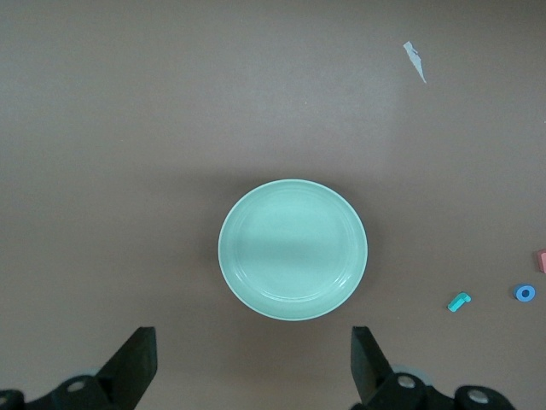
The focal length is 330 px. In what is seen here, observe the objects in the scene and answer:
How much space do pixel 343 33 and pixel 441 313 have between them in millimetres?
405

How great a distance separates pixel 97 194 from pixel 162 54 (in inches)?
8.24

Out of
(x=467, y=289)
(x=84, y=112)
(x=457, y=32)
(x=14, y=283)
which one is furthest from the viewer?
(x=14, y=283)

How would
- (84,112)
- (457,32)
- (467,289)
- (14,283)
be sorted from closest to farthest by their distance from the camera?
(457,32)
(84,112)
(467,289)
(14,283)

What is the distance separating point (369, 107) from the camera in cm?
41.9

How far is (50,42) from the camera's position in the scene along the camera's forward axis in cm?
41.9

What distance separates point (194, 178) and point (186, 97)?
106 mm

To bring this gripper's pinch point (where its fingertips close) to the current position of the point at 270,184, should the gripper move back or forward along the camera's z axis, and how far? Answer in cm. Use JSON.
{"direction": "forward", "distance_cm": 25.5}

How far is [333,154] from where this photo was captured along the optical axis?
1.424 feet

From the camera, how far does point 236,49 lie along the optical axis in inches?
16.19

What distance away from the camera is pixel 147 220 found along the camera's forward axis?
46.5 centimetres

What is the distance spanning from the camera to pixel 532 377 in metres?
0.490

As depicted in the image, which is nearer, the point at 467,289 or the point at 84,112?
the point at 84,112

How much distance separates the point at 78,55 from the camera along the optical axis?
0.421m

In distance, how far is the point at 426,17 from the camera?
0.394 metres

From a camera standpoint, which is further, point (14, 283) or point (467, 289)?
point (14, 283)

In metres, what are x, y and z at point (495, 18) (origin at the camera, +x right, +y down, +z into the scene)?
(0.262, -0.227, 0.391)

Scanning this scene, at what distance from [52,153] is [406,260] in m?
0.511

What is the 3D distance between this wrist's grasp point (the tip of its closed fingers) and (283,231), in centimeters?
29.3

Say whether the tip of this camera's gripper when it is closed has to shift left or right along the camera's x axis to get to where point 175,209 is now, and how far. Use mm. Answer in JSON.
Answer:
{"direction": "left", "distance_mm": 129}

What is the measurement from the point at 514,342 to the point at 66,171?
0.686 meters

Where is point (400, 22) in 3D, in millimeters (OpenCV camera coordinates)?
(151, -225, 397)

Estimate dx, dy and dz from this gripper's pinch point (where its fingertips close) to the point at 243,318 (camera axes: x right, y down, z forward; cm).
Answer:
(-3.7, 10.0, 32.6)

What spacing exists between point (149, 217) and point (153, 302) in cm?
13.1

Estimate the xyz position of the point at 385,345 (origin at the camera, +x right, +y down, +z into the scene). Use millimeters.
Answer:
(163, 203, 490)

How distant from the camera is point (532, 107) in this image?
41.0 cm

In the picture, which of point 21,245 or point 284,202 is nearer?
point 284,202
